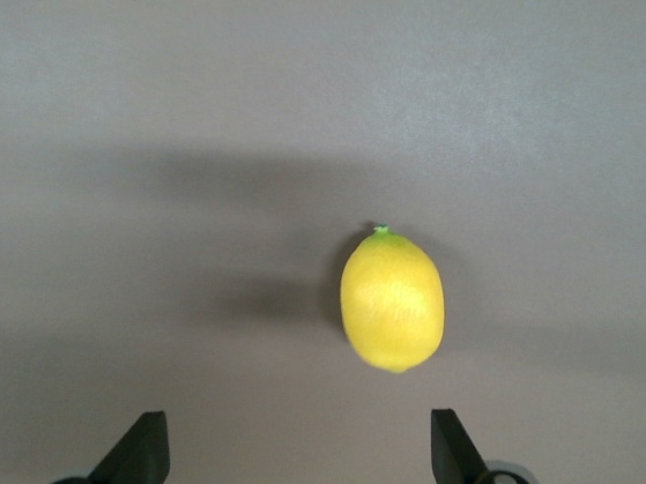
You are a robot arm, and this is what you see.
Tell me how far it is between the point at x=480, y=469 and the yellow lemon at pixel x=392, y=302.
Answer:
The distance is about 12 cm.
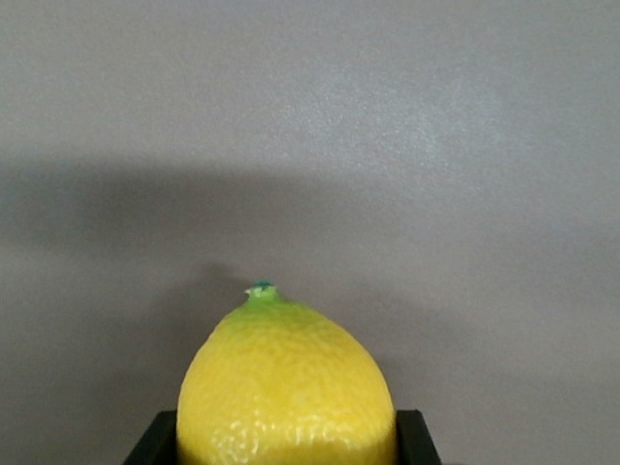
Tell me how far it is between the point at x=267, y=47 and the point at x=60, y=255.
Answer:
The distance is about 10 cm.
